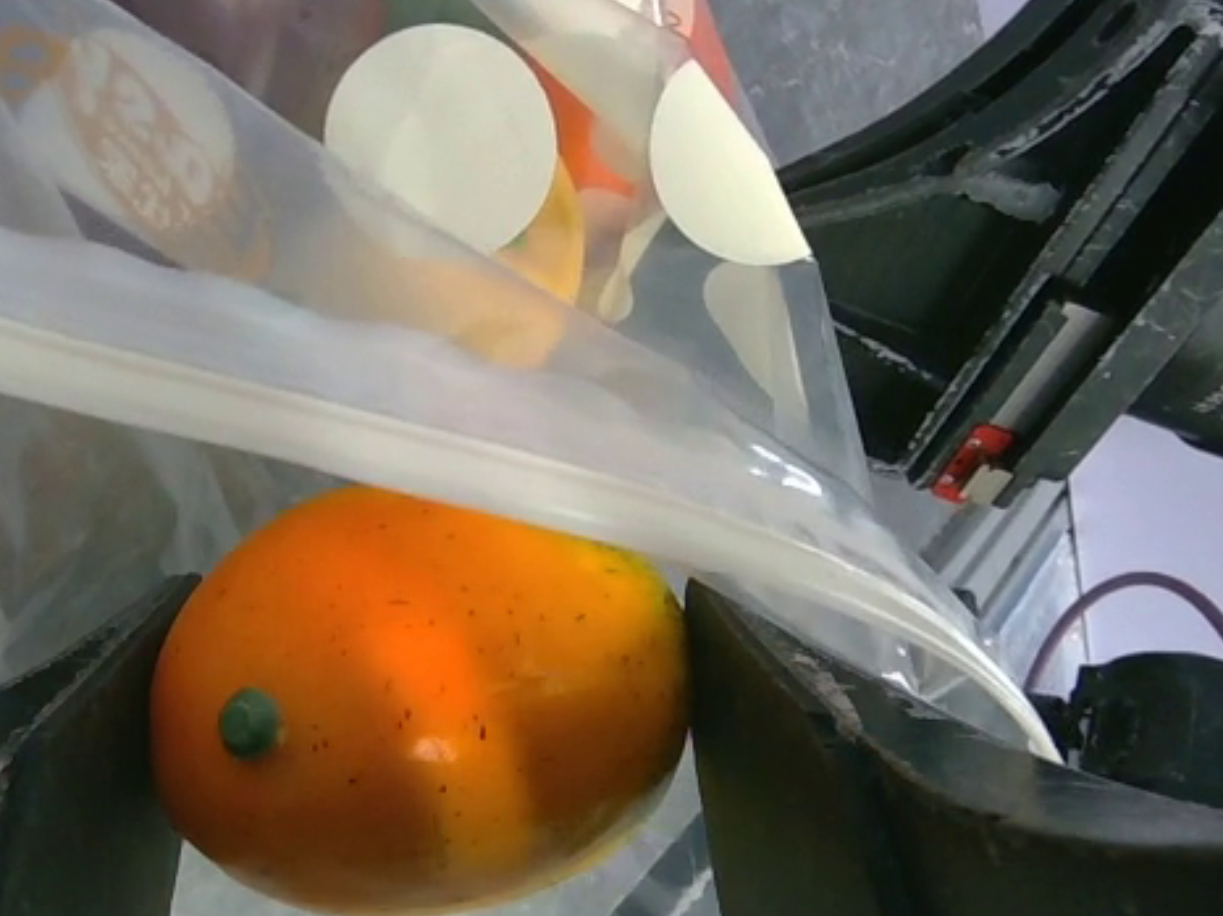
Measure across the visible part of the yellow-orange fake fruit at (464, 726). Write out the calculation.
Physical size ≈ 6.0 cm
Edge pixels: (160, 656), (671, 775)
Apparent size = √((671 - 160)² + (775 - 656)²) = 525 px
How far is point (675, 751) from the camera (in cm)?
12.2
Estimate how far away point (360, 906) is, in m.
0.108
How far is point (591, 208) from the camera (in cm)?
14.1
